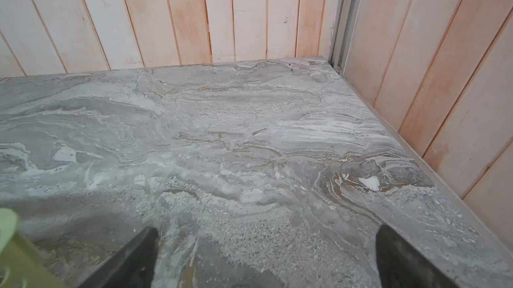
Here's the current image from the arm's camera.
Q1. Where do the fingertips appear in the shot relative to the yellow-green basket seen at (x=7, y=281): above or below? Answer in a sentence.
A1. In the shot, the fingertips are above the yellow-green basket seen at (x=7, y=281).

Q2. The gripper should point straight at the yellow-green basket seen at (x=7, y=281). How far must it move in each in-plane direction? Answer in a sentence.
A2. You point straight at the yellow-green basket seen at (x=7, y=281) after moving 12.7 cm to the left and 3.2 cm down.

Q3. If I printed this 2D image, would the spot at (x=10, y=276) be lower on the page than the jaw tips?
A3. Yes.

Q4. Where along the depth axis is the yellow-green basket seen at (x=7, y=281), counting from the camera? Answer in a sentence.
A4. The picture puts the yellow-green basket seen at (x=7, y=281) at a depth of 10.9 cm.

